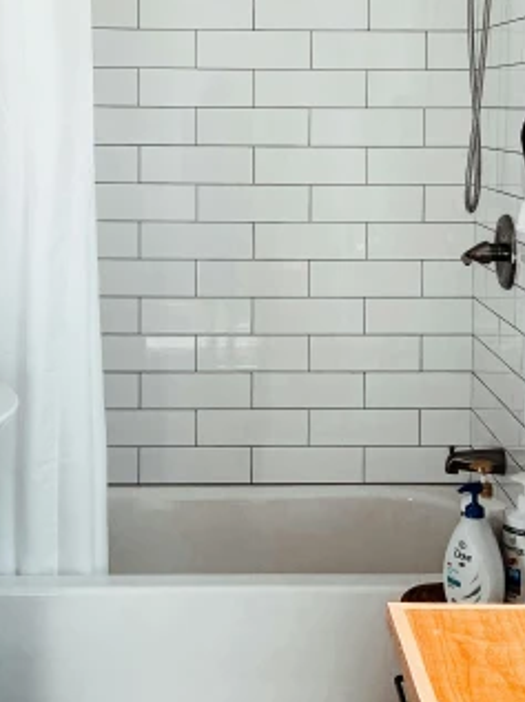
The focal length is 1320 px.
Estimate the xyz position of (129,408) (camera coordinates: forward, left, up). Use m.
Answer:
(3.60, 0.36, -0.15)

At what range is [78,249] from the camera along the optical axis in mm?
2729

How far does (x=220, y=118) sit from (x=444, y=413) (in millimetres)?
1008

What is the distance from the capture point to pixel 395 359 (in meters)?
3.62

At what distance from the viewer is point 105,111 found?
11.4ft

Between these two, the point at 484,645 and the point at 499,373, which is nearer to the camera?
the point at 484,645

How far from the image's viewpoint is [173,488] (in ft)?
11.7

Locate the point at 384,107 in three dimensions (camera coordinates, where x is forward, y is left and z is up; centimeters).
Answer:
(349, -33, 65)

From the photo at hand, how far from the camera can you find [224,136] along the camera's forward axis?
3.49 metres

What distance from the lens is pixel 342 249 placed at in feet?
11.7

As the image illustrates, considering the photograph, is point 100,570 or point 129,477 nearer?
point 100,570

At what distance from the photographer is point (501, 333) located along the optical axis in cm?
329

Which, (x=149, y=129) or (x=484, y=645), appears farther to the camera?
(x=149, y=129)

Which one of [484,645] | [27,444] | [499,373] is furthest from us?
[499,373]

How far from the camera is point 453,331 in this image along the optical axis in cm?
362

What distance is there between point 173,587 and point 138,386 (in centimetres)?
91

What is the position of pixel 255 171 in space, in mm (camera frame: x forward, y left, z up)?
(3514, 18, 480)

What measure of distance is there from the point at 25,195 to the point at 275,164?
992 millimetres

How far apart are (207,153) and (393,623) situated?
1.99 m

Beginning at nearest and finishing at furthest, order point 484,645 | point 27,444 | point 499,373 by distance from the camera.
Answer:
point 484,645 < point 27,444 < point 499,373

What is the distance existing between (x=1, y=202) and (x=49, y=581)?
80 cm

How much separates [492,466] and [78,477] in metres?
0.92

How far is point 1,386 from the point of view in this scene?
2517 mm
